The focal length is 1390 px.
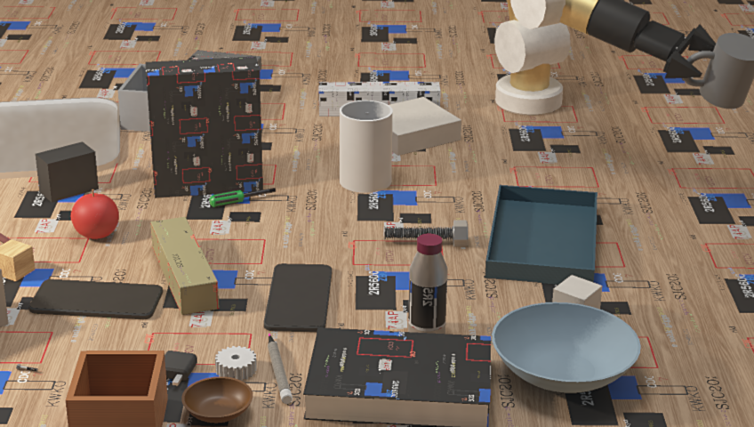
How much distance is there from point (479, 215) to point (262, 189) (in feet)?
1.039

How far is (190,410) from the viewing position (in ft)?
4.986

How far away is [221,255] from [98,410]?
44.3cm

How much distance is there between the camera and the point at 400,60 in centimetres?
253.2

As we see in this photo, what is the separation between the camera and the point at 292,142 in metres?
2.203

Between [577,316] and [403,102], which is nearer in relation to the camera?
[577,316]

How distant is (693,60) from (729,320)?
1.293 feet

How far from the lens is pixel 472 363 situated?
1.585 m

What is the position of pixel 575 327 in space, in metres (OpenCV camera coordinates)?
(0.239, 0.138, 1.680)

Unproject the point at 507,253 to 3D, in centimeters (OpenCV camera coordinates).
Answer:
(17.6, 5.3, 188.2)

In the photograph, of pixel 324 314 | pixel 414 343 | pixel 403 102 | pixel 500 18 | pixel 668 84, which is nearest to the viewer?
pixel 414 343

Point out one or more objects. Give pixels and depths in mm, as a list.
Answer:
- box [422, 126]: 2176 mm
- tray [542, 235]: 1929 mm

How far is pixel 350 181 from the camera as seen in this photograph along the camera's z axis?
204.6 cm

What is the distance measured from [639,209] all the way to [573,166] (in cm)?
16.2

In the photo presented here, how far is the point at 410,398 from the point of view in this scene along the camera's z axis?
1.521 m

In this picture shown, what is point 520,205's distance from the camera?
79.16 inches

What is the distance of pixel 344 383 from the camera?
5.072 feet

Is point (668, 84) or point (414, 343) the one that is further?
point (668, 84)
